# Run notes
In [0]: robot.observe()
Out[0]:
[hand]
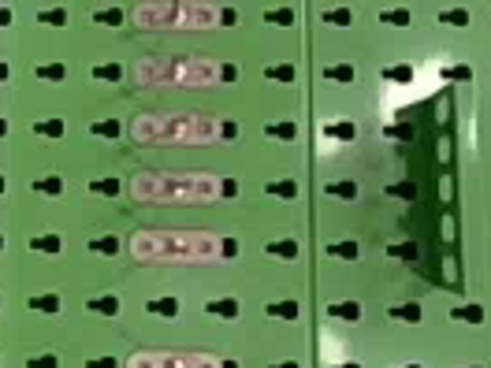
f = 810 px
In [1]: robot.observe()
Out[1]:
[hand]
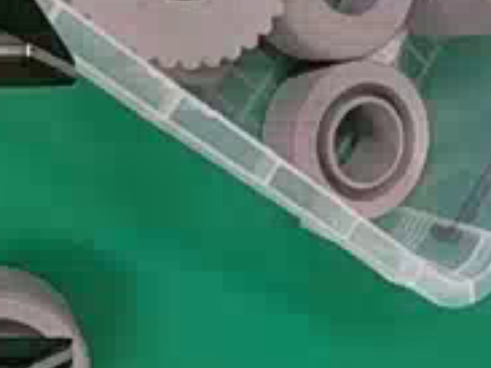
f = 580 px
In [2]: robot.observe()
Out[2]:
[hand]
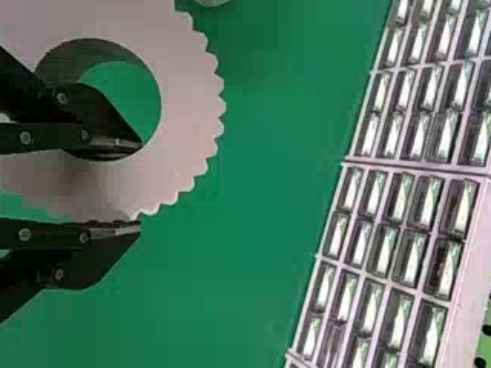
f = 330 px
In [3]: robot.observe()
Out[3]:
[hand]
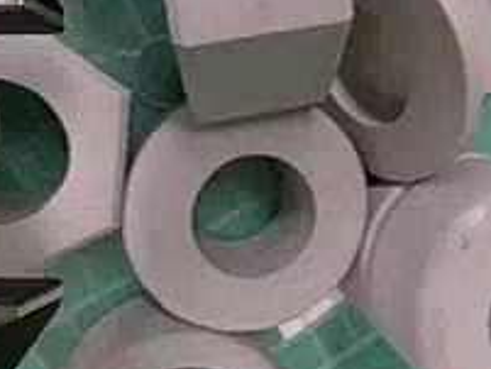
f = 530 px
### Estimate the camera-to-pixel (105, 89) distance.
7.4 inches.

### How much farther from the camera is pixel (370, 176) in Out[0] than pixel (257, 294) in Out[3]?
19.6 inches.

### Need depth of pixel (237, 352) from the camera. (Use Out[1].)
15.8 inches.

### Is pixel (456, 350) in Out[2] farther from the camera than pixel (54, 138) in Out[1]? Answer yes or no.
Yes.

